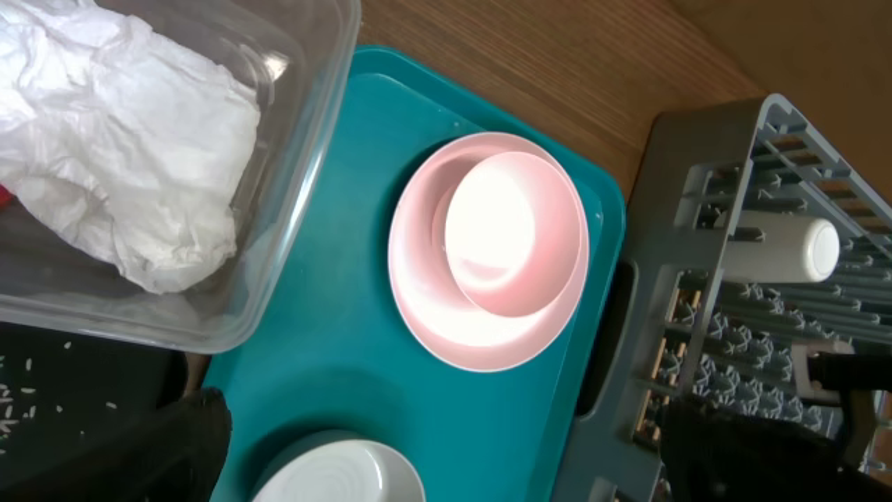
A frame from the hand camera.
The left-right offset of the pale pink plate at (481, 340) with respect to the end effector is 28 mm right.
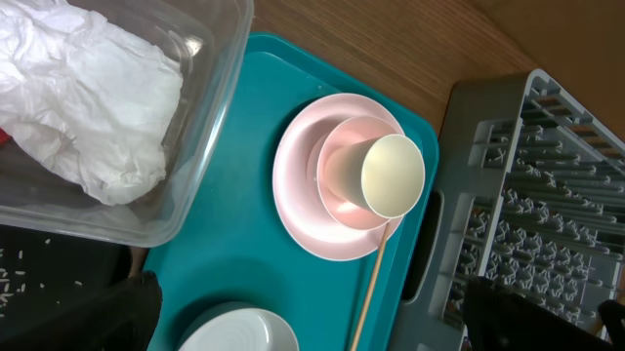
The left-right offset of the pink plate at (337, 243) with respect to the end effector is 27 mm right.
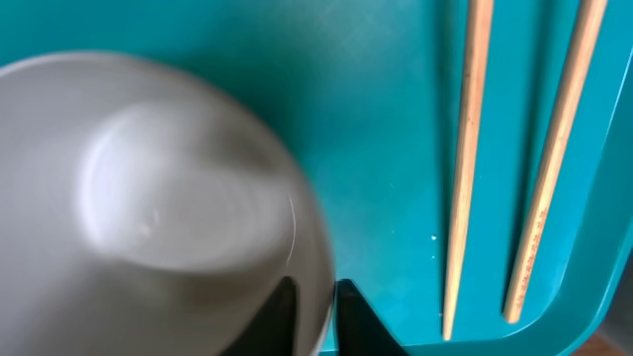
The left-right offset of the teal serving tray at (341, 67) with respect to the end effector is 10 mm right.
